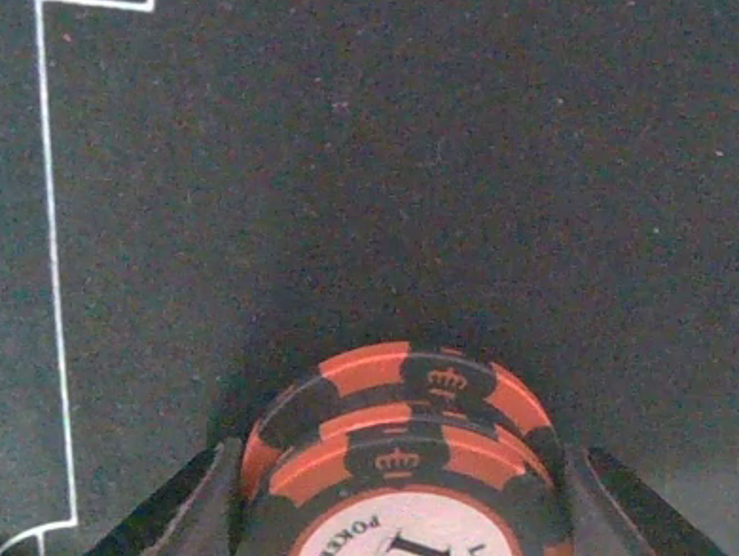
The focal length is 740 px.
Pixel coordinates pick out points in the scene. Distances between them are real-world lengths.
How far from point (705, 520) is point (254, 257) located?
7.2 centimetres

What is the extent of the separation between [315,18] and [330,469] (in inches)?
1.89

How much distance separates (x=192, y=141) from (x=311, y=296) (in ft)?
0.074

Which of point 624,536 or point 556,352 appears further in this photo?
point 556,352

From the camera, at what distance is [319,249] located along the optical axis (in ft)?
0.284

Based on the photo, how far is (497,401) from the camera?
0.287 feet

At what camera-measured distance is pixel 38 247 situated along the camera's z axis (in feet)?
0.277

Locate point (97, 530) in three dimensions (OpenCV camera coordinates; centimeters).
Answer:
(-3.5, 3.3, 9.8)

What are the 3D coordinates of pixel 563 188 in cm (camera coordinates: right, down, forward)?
(2.3, -1.0, 8.6)

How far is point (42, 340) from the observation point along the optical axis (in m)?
0.088

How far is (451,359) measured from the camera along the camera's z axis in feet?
0.288

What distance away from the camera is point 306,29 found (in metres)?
0.078

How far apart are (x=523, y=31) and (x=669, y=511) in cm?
5.1

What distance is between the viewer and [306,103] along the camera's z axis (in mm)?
81

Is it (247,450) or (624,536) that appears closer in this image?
(624,536)

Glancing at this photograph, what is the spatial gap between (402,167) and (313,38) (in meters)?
0.017

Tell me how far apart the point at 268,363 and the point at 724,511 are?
67 mm

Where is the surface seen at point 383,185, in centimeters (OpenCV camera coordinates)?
(0.2, -1.1, 8.5)

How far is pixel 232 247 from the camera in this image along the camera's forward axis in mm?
86

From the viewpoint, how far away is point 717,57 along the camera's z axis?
0.268 feet
